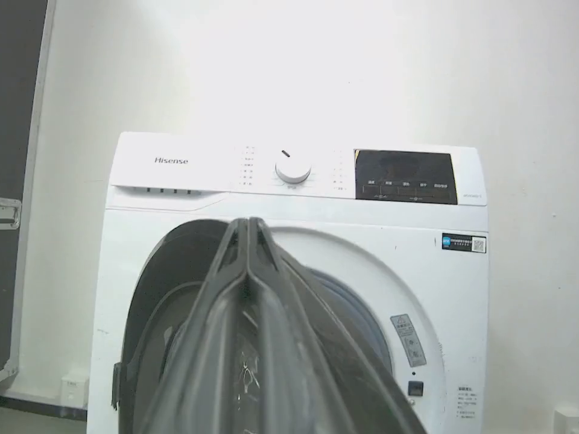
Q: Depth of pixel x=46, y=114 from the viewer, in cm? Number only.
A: 96.3
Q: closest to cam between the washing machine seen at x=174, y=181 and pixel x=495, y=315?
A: washing machine seen at x=174, y=181
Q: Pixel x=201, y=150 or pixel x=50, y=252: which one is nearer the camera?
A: pixel x=201, y=150
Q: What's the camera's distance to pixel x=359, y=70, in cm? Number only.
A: 100.3
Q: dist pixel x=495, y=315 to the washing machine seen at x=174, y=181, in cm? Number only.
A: 108.2
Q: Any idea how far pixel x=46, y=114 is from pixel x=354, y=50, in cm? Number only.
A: 113.0
